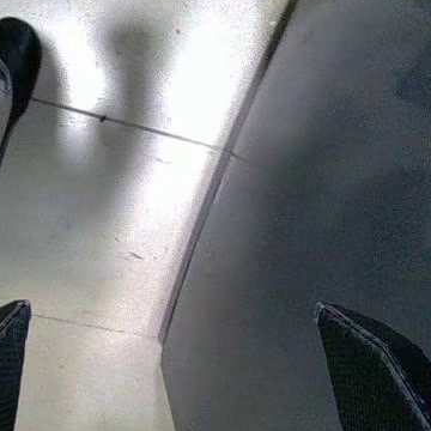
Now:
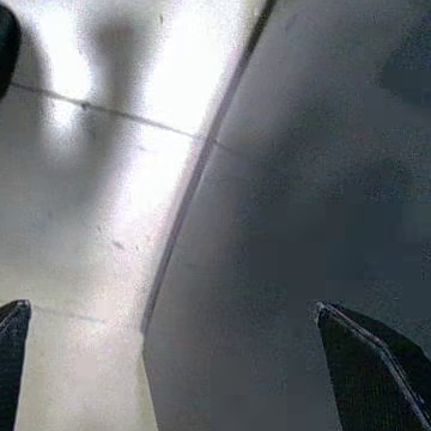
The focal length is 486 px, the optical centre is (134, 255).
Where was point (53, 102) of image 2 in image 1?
[71, 115]
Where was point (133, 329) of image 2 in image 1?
[151, 339]
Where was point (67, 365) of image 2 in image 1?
[85, 375]
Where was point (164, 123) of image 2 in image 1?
[181, 135]
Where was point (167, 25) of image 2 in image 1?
[183, 38]
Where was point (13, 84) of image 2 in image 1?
[33, 99]
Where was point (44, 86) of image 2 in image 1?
[62, 100]
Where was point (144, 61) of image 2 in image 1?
[160, 74]
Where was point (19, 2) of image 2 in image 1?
[38, 18]
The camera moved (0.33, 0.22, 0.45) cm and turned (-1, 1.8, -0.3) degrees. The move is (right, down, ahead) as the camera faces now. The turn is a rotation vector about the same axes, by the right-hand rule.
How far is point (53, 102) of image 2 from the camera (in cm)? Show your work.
Same point in image 1: (71, 115)
Lens distortion: small
With the camera's turn undone = (71, 115) rotated by (1, -1.8, 0.3) degrees = (56, 105)
Disparity in x = 56 - 53 = 3 px, too small to triangulate
Depth ≈ 58.4 cm
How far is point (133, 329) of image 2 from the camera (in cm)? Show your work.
Same point in image 1: (151, 339)
Lens distortion: small
With the camera's turn undone = (151, 339) rotated by (1, -1.8, 0.3) degrees = (135, 330)
Disparity in x = 135 - 133 = 2 px, too small to triangulate
Depth ≈ 71.4 cm
